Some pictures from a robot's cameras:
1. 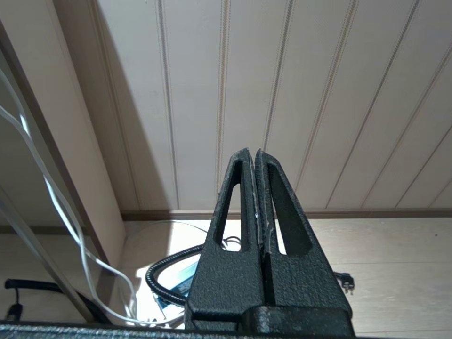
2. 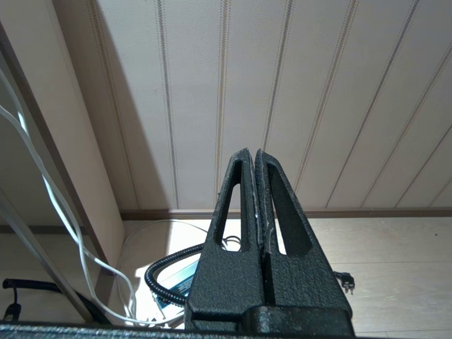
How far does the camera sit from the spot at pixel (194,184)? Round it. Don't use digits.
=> Eighty-seven centimetres.
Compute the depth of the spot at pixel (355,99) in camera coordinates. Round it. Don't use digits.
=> Sixty-five centimetres.
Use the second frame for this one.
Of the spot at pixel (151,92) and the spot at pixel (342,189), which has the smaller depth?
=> The spot at pixel (151,92).
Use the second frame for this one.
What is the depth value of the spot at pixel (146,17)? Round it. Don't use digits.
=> Fifty-six centimetres.
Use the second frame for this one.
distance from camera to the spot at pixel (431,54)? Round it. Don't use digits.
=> Fifty-seven centimetres.
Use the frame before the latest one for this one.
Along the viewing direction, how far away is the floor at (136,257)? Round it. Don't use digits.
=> Eighty-nine centimetres.
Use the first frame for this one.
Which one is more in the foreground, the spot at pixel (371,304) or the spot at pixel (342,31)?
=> The spot at pixel (342,31).
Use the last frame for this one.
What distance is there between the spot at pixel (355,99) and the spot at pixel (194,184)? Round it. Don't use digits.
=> Forty-seven centimetres.
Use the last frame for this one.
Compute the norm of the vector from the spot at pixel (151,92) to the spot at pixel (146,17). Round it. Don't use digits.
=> Sixteen centimetres.
